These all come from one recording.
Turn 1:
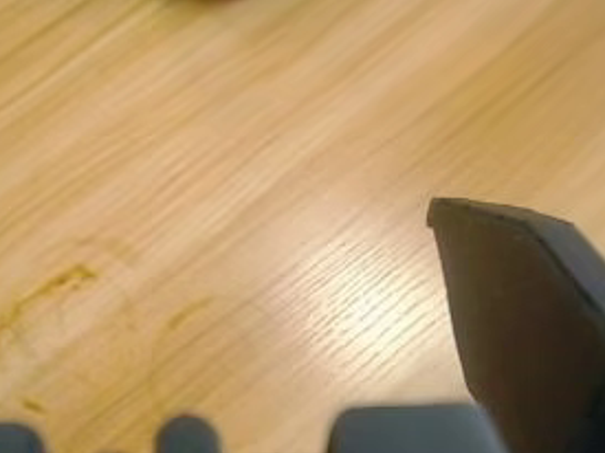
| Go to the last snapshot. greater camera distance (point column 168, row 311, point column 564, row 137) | Point column 564, row 137 |
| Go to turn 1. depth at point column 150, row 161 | 26.6 cm |
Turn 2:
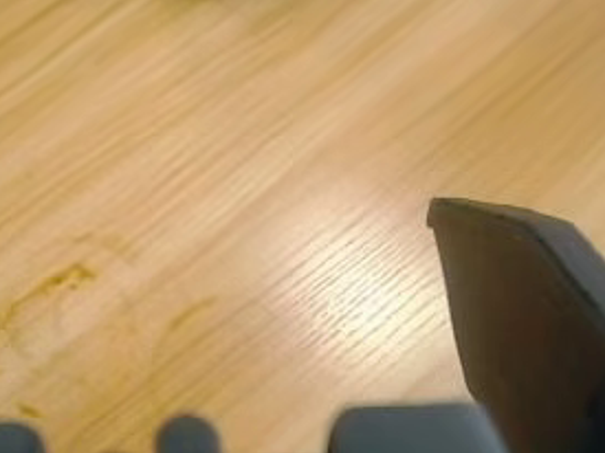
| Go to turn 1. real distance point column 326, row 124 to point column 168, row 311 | 10.6 cm |
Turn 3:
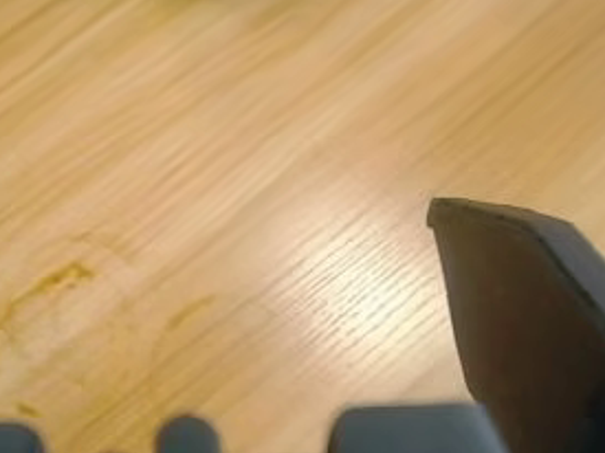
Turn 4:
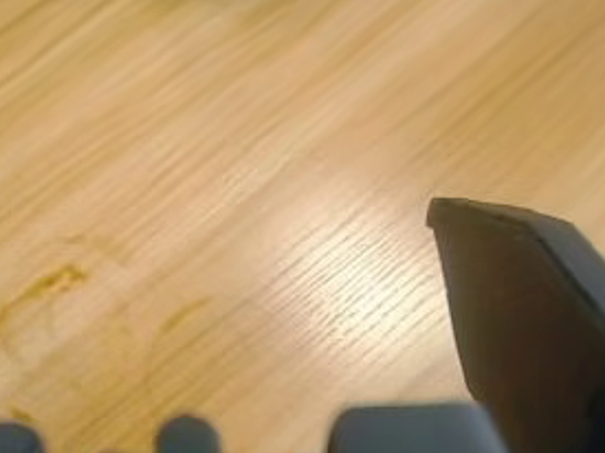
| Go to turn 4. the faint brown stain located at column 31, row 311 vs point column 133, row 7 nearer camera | The faint brown stain located at column 31, row 311 |
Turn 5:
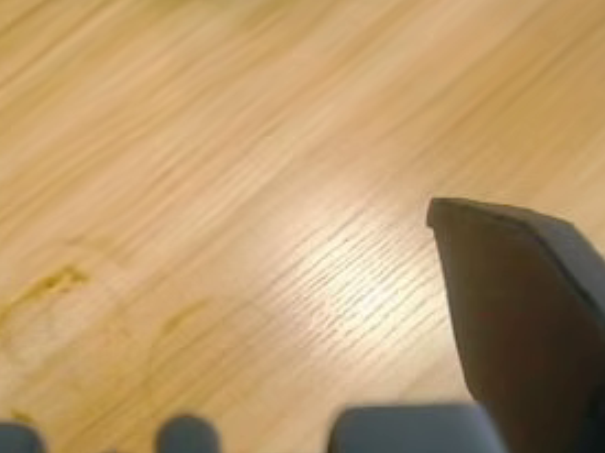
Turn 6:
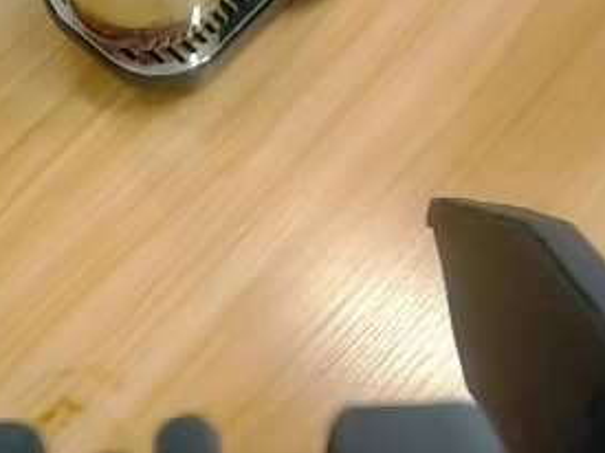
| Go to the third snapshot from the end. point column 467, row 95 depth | 29.8 cm |
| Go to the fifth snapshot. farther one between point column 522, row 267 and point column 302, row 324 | Point column 302, row 324 |
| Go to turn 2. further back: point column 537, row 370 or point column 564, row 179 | Point column 564, row 179 |
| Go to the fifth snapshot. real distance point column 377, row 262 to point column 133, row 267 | 9.7 cm |
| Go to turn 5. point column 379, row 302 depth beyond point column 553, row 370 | 17.5 cm |
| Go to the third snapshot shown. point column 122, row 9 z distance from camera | 26.3 cm |
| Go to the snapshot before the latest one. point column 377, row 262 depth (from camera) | 27.0 cm |
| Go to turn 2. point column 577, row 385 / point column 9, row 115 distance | 22.0 cm |
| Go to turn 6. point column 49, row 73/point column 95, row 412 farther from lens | Point column 49, row 73 |
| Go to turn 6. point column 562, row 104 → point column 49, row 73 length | 22.3 cm |
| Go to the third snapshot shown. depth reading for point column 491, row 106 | 30.3 cm |
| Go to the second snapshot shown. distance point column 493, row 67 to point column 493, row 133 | 3.0 cm |
